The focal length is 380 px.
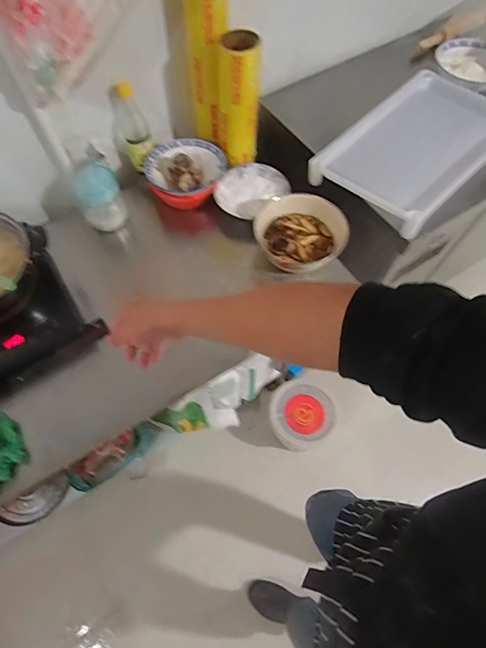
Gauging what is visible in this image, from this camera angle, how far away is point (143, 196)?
1027mm

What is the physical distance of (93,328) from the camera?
79.4 cm

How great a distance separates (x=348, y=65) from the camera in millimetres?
1151

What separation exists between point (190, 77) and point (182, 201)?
0.869 ft

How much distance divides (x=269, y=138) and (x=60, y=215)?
618 mm

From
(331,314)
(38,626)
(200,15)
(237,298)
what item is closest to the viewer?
(331,314)

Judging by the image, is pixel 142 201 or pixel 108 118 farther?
pixel 142 201

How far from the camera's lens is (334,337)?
34.8cm

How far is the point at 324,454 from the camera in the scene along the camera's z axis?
4.270 feet

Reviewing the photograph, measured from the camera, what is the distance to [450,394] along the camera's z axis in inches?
11.04

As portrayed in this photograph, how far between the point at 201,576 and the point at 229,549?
0.392 ft

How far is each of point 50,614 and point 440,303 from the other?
1.532 metres

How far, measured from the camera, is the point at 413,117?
1082 mm

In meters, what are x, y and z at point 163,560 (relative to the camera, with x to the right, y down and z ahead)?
(-0.269, 0.799, 1.245)

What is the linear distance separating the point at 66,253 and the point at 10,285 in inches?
13.65

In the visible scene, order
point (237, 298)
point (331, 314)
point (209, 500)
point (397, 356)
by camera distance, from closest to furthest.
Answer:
1. point (397, 356)
2. point (331, 314)
3. point (237, 298)
4. point (209, 500)

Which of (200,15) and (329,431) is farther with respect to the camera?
(329,431)

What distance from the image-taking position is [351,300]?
33.2 centimetres

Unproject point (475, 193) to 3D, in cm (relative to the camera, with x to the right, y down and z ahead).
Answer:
(66.7, -37.4, 116.2)

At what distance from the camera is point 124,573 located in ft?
4.053

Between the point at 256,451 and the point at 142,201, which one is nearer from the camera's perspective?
the point at 142,201

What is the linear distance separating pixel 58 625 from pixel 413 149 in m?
1.839

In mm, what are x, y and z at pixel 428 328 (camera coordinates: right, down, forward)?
(130, 4, 278)
